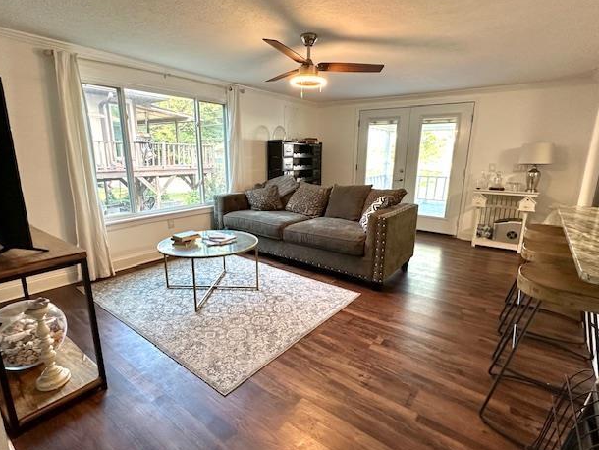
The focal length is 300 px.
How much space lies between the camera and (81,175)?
9.79 feet

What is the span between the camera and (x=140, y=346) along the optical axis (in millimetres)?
2079

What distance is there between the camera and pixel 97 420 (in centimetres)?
150

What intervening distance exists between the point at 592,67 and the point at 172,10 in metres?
4.32

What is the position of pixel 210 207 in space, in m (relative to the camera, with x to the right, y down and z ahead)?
(-1.29, -0.25, 4.41)

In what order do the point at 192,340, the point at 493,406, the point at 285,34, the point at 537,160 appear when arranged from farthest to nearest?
the point at 537,160
the point at 285,34
the point at 192,340
the point at 493,406

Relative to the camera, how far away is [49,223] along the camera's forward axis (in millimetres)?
2949

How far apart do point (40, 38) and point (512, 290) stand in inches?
175

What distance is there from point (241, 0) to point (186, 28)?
28.7 inches

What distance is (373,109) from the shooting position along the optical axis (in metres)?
5.58

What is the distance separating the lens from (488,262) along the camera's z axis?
380cm

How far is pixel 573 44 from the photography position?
2.69 meters

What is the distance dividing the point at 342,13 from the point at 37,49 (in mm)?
2698

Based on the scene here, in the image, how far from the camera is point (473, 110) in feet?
15.1

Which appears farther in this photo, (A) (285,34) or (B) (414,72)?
(B) (414,72)

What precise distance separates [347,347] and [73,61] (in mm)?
3482

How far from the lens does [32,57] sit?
2706 mm

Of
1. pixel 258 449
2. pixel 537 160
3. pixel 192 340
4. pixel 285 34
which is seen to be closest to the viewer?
pixel 258 449

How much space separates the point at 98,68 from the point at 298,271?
2982mm

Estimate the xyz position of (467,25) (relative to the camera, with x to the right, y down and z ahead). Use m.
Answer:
(1.29, -1.53, 2.32)

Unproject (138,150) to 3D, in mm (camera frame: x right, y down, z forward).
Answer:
(-1927, -890, 3642)

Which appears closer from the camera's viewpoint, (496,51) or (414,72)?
(496,51)

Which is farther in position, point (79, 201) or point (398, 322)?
point (79, 201)
